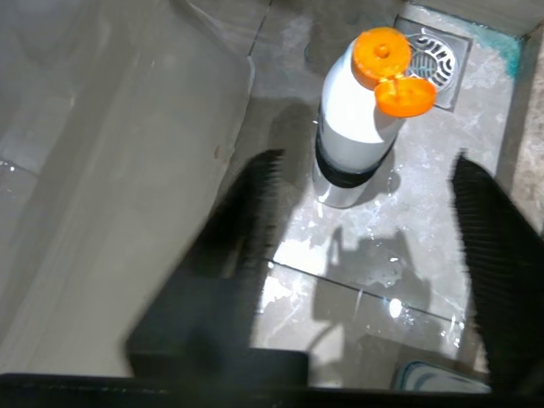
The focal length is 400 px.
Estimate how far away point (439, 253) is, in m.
0.460
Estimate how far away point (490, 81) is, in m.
0.503
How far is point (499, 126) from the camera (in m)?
0.490
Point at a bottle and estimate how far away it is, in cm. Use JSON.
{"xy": [392, 99], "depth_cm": 19.9}
